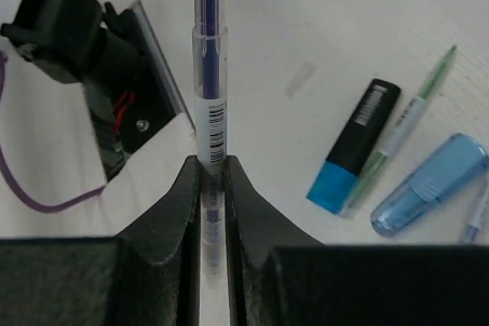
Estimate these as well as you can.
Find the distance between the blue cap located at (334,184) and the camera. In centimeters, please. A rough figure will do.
The blue cap located at (334,184) sits 30 centimeters from the camera.

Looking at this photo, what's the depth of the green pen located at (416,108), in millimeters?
Seen from the camera, the green pen located at (416,108) lies at a depth of 298 millimeters.

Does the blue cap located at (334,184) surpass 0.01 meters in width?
Yep.

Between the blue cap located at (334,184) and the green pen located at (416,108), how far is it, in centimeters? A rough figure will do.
The estimated distance from the blue cap located at (334,184) to the green pen located at (416,108) is 8 centimeters.

